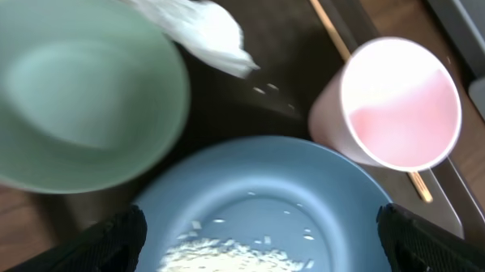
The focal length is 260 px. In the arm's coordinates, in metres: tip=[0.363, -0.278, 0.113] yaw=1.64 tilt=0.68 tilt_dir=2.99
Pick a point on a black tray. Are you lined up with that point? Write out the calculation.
Black tray: at (289, 45)
Spot straight below the gripper: (233, 199)
Gap right in the image ≈ 0.045 m
Gap up in the image ≈ 0.132 m
Image right, in the arm's axes = (cos(yaw), sin(yaw)) = (cos(1.64), sin(1.64)) = (-0.069, 0.998)
Image up, in the arm's axes = (-sin(yaw), cos(yaw)) = (-0.998, -0.069)
Move = gap right × image right + gap up × image up = 0.045 × (-0.069, 0.998) + 0.132 × (-0.998, -0.069) = (-0.135, 0.036) m
Target = tip + move = (0.363, -0.278) + (-0.135, 0.036) = (0.228, -0.242) m
Distance to move = √((-0.135)² + 0.036²) = 0.140 m
Lined up (within 0.02 m)? 0.140 ≥ 0.02, so no
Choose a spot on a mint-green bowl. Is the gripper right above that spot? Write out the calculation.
Mint-green bowl: at (94, 85)
Spot straight below the gripper: (233, 199)
Gap right in the image ≈ -0.104 m
Gap up in the image ≈ 0.080 m
Image right, in the arm's axes = (cos(yaw), sin(yaw)) = (cos(1.64), sin(1.64)) = (-0.069, 0.998)
Image up, in the arm's axes = (-sin(yaw), cos(yaw)) = (-0.998, -0.069)
Move = gap right × image right + gap up × image up = -0.104 × (-0.069, 0.998) + 0.080 × (-0.998, -0.069) = (-0.073, -0.109) m
Target = tip + move = (0.363, -0.278) + (-0.073, -0.109) = (0.290, -0.387) m
Distance to move = √((-0.073)² + (-0.109)²) = 0.131 m
Lined up (within 0.02 m)? 0.131 ≥ 0.02, so no
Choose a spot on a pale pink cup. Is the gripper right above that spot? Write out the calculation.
Pale pink cup: at (384, 118)
Spot straight below the gripper: (233, 199)
Gap right in the image ≈ 0.115 m
Gap up in the image ≈ 0.062 m
Image right, in the arm's axes = (cos(yaw), sin(yaw)) = (cos(1.64), sin(1.64)) = (-0.069, 0.998)
Image up, in the arm's axes = (-sin(yaw), cos(yaw)) = (-0.998, -0.069)
Move = gap right × image right + gap up × image up = 0.115 × (-0.069, 0.998) + 0.062 × (-0.998, -0.069) = (-0.070, 0.110) m
Target = tip + move = (0.363, -0.278) + (-0.070, 0.110) = (0.293, -0.168) m
Distance to move = √((-0.070)² + 0.110²) = 0.130 m
Lined up (within 0.02 m)? 0.130 ≥ 0.02, so no
